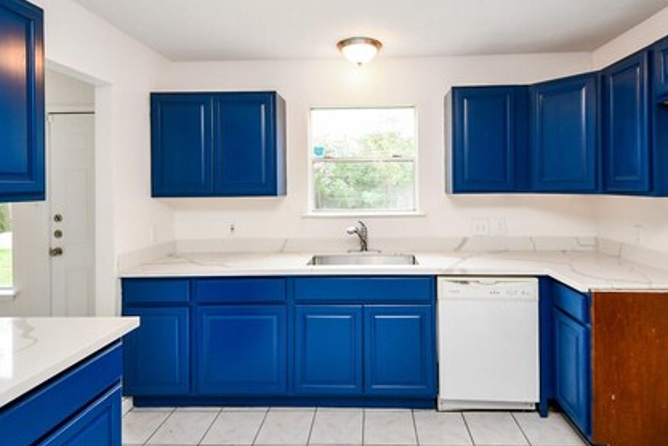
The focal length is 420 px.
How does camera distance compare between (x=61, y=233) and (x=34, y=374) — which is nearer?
(x=34, y=374)

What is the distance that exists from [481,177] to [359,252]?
3.43ft

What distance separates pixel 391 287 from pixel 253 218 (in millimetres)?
1288

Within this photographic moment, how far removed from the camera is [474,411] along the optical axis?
107 inches

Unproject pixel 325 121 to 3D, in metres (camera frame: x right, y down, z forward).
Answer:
(-0.05, -0.83, 3.37)

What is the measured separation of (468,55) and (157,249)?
8.98ft

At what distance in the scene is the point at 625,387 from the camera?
2091mm

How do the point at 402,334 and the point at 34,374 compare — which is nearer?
the point at 34,374

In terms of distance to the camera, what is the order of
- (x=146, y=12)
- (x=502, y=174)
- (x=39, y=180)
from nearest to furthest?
(x=39, y=180) → (x=146, y=12) → (x=502, y=174)

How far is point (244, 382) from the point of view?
282 centimetres

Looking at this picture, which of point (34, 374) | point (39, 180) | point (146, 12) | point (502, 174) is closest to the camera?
point (34, 374)

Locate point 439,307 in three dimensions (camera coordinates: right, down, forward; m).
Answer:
(0.67, 0.52, 2.66)

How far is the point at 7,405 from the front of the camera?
1.27 meters

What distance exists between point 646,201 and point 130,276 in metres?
3.22

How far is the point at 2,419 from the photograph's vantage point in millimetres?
1243

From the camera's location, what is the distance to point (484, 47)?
2922 mm

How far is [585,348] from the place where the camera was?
7.13ft

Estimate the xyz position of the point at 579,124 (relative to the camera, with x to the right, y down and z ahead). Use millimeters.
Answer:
(1533, -617, 2499)

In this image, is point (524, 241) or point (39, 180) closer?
point (39, 180)

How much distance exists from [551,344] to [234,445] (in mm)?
1924

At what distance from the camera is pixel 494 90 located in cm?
282

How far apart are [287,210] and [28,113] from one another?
6.31 ft

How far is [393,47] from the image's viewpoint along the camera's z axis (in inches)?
115
